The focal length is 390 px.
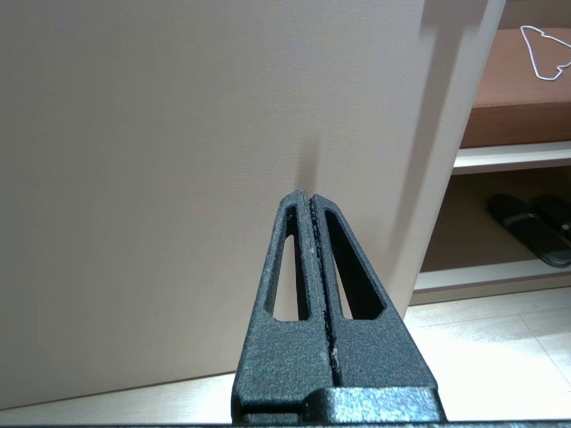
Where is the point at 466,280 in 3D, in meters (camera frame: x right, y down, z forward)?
(0.460, 0.172, 0.996)

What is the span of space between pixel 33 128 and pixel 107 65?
11.7cm

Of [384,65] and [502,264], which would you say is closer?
[384,65]

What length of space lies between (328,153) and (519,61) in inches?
24.47

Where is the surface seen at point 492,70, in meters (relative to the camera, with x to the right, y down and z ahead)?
(0.434, -0.301, 0.823)

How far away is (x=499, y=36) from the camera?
1.01m

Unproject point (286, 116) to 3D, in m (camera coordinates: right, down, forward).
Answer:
(0.001, -0.122, 0.487)

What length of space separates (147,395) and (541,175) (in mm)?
1330

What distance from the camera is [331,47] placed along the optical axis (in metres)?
0.45

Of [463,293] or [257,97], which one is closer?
[257,97]

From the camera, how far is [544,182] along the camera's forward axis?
1.25 meters

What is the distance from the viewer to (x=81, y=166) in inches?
18.48

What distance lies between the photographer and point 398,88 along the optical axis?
0.50 m

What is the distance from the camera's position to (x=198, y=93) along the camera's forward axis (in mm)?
446

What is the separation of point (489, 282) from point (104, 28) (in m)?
1.00

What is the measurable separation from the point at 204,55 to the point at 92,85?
0.13 meters

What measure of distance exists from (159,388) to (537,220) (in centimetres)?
108.0

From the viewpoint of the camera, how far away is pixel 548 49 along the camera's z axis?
93.7 centimetres

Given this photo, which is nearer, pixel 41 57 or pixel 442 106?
pixel 41 57

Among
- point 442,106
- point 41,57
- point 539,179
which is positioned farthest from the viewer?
point 539,179

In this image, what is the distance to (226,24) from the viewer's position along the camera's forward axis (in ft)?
1.34

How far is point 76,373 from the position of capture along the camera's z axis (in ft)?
2.39

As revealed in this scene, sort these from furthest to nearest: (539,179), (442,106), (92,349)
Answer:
(539,179) → (92,349) → (442,106)
